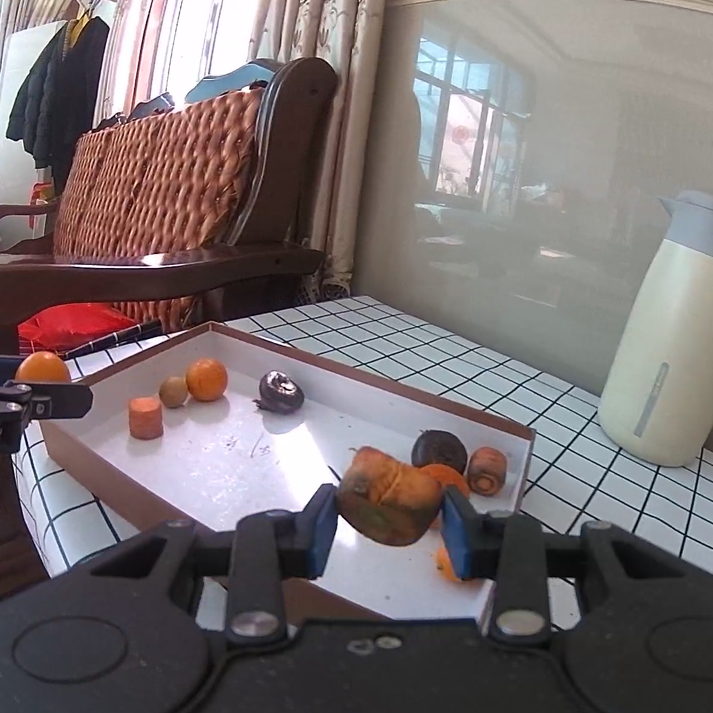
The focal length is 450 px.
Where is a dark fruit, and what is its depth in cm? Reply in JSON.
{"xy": [442, 447], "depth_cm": 32.7}
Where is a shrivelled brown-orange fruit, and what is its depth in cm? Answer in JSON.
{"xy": [392, 502], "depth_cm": 12.6}
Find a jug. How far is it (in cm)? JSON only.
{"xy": [672, 373], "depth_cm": 36.4}
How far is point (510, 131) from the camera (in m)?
0.541
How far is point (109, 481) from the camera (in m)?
0.236
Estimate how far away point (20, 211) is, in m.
1.484
